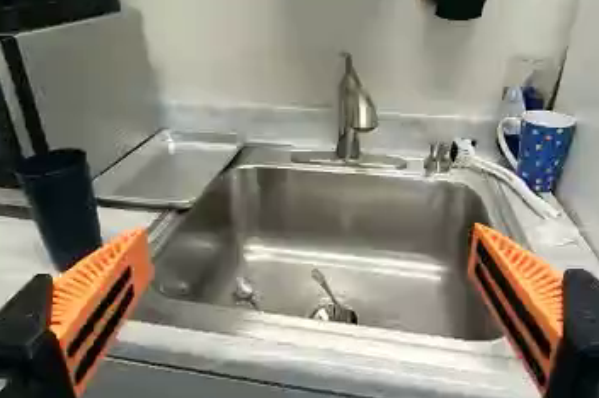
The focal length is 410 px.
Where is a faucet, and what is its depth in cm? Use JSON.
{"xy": [356, 114], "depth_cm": 83.3}
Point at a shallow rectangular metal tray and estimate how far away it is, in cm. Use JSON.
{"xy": [167, 170], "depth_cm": 87.7}
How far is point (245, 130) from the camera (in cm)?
101.1
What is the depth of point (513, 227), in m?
0.674
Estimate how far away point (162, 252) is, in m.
0.642
